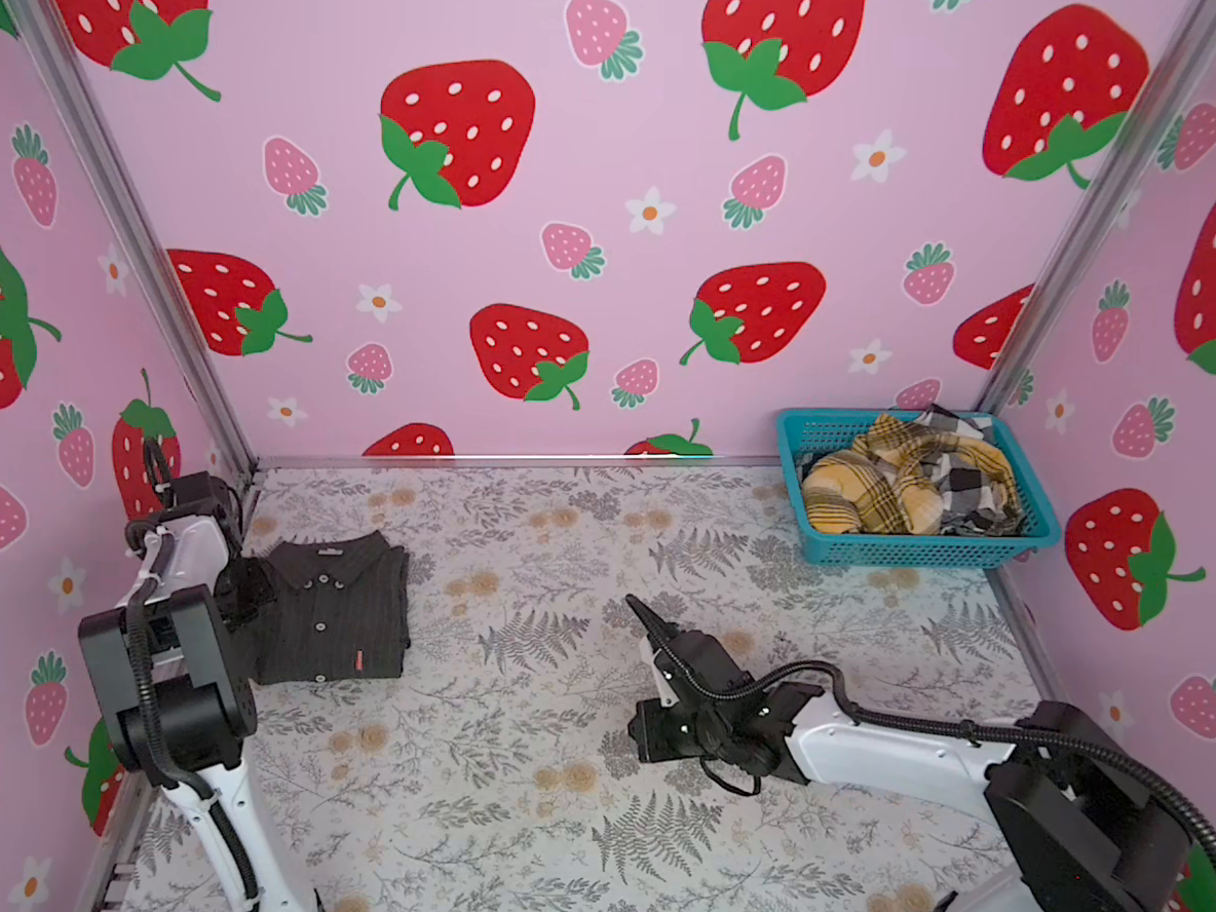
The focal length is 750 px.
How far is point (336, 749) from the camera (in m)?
0.925
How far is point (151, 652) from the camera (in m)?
0.594
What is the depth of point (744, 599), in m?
1.064
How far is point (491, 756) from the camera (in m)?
0.919
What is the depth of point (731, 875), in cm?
83.2
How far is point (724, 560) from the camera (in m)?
1.111
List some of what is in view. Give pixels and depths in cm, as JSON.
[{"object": "yellow plaid shirt", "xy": [888, 481], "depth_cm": 108.0}, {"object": "teal plastic basket", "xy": [801, 432], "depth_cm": 117.5}]
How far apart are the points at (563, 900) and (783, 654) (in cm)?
42.7
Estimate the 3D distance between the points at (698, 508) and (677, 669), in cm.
52.4
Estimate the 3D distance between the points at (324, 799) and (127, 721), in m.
0.377
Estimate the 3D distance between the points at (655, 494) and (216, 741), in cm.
78.2
